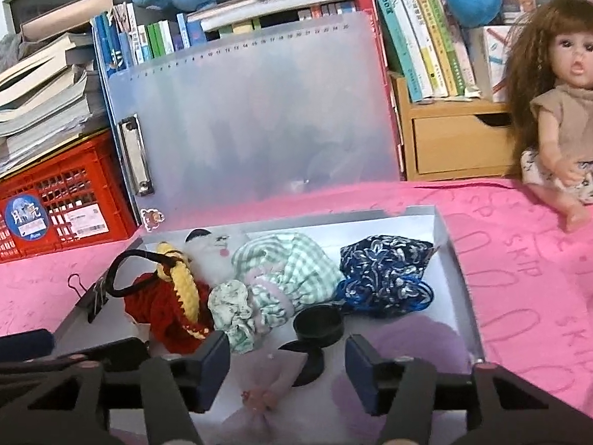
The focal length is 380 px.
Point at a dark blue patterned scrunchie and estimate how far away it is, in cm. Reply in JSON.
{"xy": [383, 276], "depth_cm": 25.2}
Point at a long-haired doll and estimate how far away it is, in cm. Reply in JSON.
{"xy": [571, 128], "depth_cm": 30.4}
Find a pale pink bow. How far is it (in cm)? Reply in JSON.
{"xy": [263, 396], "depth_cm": 19.9}
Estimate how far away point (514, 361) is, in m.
0.198
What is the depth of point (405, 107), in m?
0.409
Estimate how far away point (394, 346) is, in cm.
18.5
